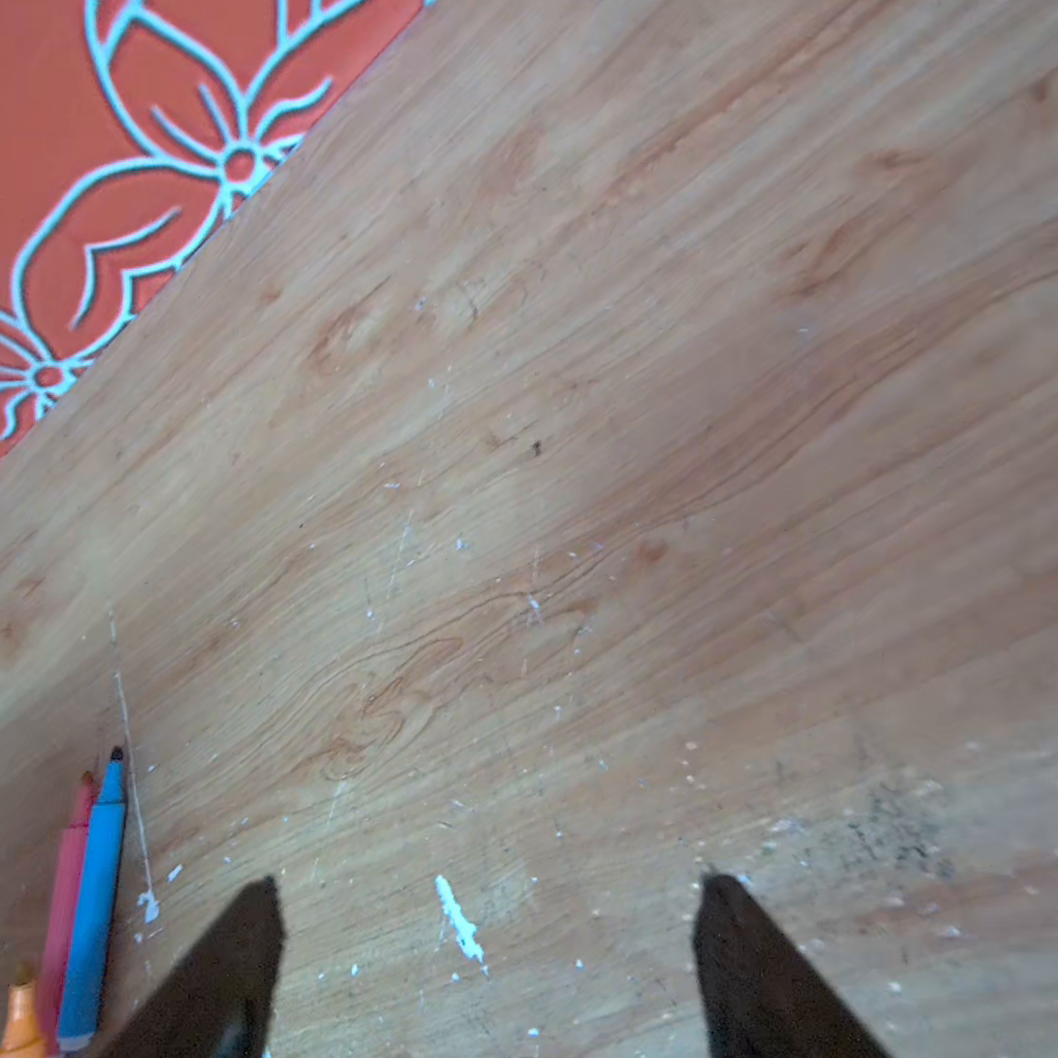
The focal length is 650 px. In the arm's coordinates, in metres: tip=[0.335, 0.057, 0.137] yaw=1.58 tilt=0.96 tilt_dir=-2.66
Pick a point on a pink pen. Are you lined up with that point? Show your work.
Pink pen: at (69, 866)
Spot straight below the gripper: (711, 849)
Gap right in the image ≈ -0.316 m
Gap up in the image ≈ -0.016 m
Image right, in the arm's axes = (cos(yaw), sin(yaw)) = (cos(1.58), sin(1.58)) = (-0.009, 1.000)
Image up, in the arm's axes = (-sin(yaw), cos(yaw)) = (-1.000, -0.009)
Move = gap right × image right + gap up × image up = -0.316 × (-0.009, 1.000) + (-0.016) × (-1.000, -0.009) = (0.019, -0.316) m
New position = tip + move = (0.335, 0.057) + (0.019, -0.316) = (0.354, -0.259) m
Distance to move = √(0.019² + (-0.316)²) = 0.317 m
Lined up (within 0.02 m)? 0.317 ≥ 0.02, so no
